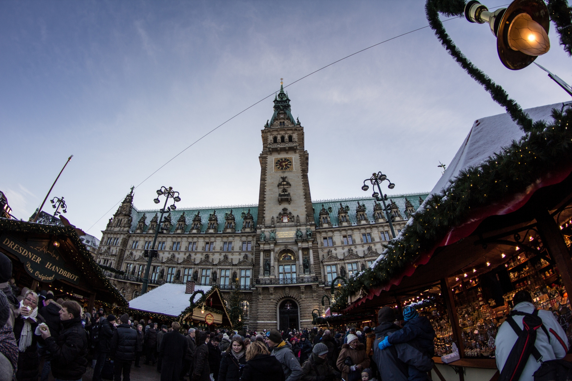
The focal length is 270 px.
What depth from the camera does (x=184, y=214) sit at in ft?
150

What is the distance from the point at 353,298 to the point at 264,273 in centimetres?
2593

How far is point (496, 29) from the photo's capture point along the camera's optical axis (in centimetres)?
290

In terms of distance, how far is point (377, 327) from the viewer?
3.82 m

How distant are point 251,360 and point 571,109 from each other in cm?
457

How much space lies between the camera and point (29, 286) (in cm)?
919

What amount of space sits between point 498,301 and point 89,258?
37.4ft

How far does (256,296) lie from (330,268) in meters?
9.93

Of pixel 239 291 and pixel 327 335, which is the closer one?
pixel 327 335

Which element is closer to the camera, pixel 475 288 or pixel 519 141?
pixel 519 141

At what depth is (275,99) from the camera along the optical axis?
53.3 metres

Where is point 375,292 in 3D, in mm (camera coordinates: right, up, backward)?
(1888, -2165, -5691)

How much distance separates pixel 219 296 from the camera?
15781 millimetres

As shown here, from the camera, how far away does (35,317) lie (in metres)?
4.21

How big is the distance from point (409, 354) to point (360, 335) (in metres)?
7.15

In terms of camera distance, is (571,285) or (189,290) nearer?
(571,285)

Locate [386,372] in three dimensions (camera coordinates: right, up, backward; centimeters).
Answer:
(138, -248, -367)

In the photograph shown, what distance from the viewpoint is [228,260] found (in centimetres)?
3750

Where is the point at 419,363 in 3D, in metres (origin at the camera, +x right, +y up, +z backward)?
(1.69, -2.21, -3.42)

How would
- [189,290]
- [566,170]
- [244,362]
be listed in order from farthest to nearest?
[189,290] > [244,362] > [566,170]

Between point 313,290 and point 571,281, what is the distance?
97.4ft

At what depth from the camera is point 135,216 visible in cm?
4756

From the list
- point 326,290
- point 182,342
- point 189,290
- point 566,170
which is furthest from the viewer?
point 326,290
